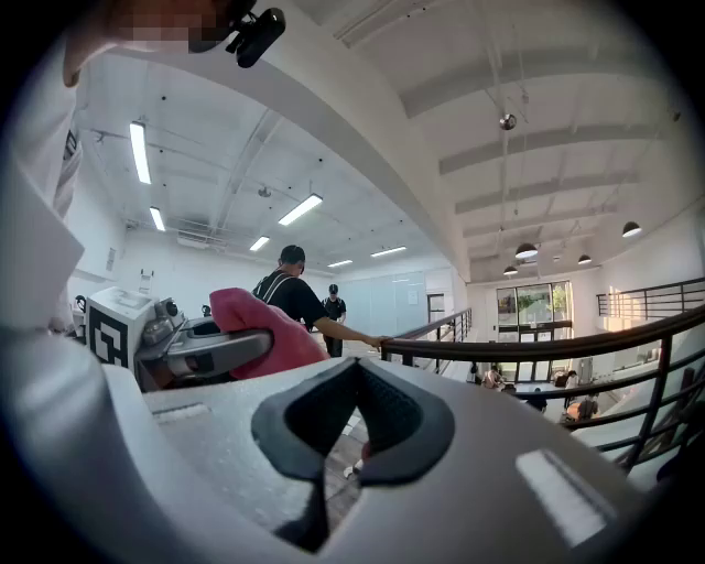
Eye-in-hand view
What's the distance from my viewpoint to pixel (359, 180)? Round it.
288 cm.
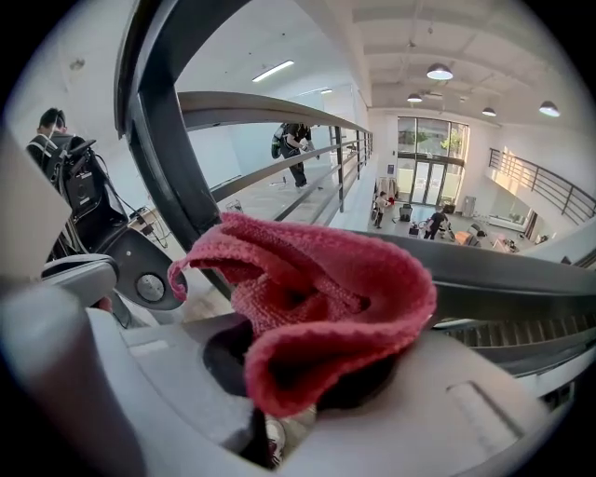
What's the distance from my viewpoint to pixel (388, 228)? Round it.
483 cm.
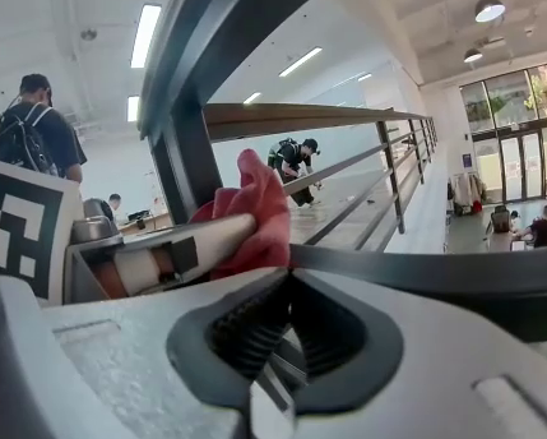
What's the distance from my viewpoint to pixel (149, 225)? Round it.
108 cm.
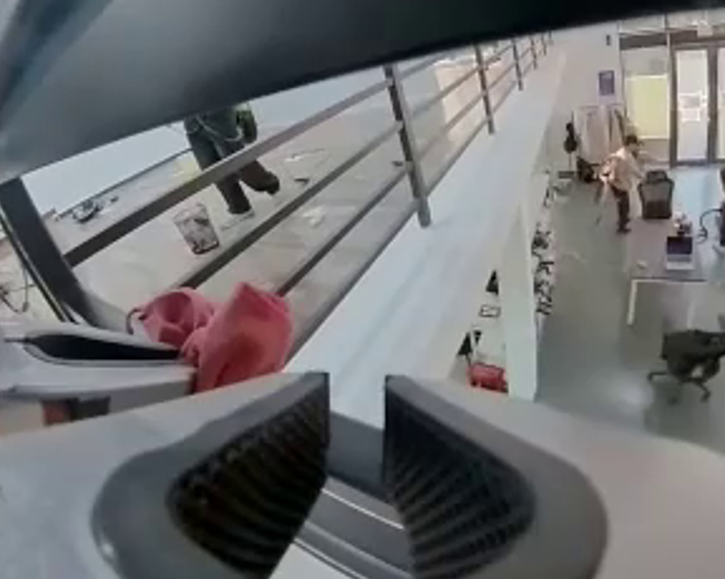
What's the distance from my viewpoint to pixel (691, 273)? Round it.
310 cm.
